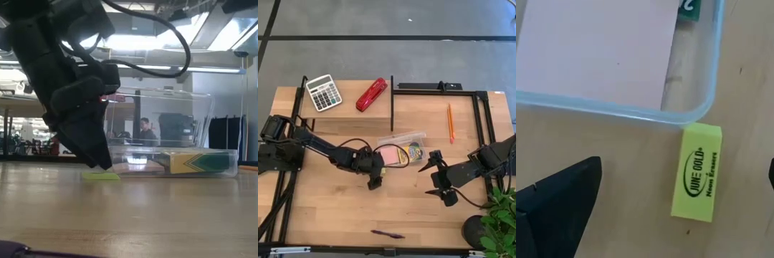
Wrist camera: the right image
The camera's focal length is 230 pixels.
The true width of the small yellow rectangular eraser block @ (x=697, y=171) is 2.0cm.
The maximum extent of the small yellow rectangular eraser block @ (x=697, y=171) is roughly 4.9cm.
